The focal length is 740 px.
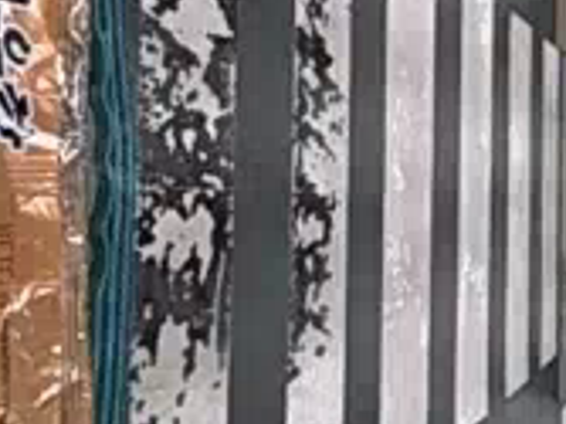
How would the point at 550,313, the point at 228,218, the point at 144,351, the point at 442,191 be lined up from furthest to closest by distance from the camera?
1. the point at 550,313
2. the point at 442,191
3. the point at 228,218
4. the point at 144,351

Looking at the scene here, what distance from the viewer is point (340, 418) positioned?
2628 millimetres

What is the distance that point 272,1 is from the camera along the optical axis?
6.965ft

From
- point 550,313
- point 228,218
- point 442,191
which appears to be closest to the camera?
point 228,218

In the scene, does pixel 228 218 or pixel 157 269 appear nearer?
pixel 157 269

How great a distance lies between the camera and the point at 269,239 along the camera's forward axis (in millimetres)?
2152

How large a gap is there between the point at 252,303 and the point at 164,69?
0.732 m

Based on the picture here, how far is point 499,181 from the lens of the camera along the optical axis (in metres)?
4.368

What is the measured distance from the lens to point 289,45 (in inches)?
87.17

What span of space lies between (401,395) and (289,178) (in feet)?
4.243

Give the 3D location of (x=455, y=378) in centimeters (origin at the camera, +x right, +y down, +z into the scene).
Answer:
(78.2, 77.8, 375.9)

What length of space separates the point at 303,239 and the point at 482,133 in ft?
6.680

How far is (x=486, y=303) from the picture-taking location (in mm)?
4198

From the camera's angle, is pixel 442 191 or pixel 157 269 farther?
pixel 442 191

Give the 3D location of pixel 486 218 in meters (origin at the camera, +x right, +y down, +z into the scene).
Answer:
(1.031, 0.026, 4.158)

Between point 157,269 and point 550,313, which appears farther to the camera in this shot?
point 550,313

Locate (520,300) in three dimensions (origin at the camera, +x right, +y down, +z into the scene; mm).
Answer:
(1383, 520, 4847)

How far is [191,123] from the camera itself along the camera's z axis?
179.4cm

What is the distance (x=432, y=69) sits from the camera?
10.987 ft

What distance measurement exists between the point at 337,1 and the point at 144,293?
131.5 cm

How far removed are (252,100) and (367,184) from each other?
2.778 ft

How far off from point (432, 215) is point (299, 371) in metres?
1.296

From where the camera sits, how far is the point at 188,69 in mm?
1774
